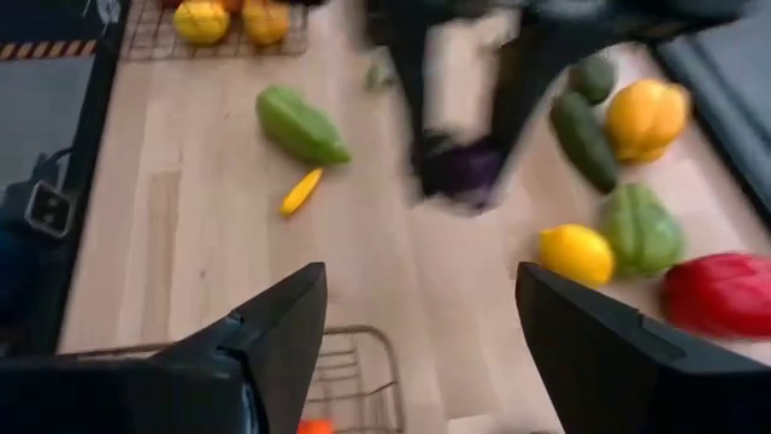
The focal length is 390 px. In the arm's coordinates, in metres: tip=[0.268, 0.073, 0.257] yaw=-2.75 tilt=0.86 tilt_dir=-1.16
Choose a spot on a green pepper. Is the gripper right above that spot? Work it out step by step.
Green pepper: pixel (637, 229)
Going straight down, the gripper lands at: (401, 386)
Error right in the image ≈ 0.222 m
Error up in the image ≈ 0.131 m
Image right, in the arm's axes = (cos(yaw), sin(yaw)) = (cos(-2.75), sin(-2.75)) = (-0.924, -0.382)
Image up, in the arm's axes = (-sin(yaw), cos(yaw)) = (0.382, -0.924)
Move = error right · image right + error up · image up = 0.222 · (-0.924, -0.382) + 0.131 · (0.382, -0.924) = (-0.155, -0.206) m
Goal = tip + move = (0.268, 0.073) + (-0.155, -0.206) = (0.113, -0.133) m
Length of the move = √((-0.155)² + (-0.206)²) = 0.258 m
Lined up (within 0.02 m)? 0.258 ≥ 0.02, so no
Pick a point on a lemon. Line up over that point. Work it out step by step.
Lemon: pixel (576, 252)
Going straight down, the gripper lands at: (401, 386)
Error right in the image ≈ 0.161 m
Error up in the image ≈ 0.110 m
Image right, in the arm's axes = (cos(yaw), sin(yaw)) = (cos(-2.75), sin(-2.75)) = (-0.924, -0.382)
Image up, in the arm's axes = (-sin(yaw), cos(yaw)) = (0.382, -0.924)
Move = error right · image right + error up · image up = 0.161 · (-0.924, -0.382) + 0.110 · (0.382, -0.924) = (-0.107, -0.163) m
Goal = tip + move = (0.268, 0.073) + (-0.107, -0.163) = (0.161, -0.090) m
Length of the move = √((-0.107)² + (-0.163)²) = 0.195 m
Already lined up (within 0.02 m)? 0.195 ≥ 0.02, so no
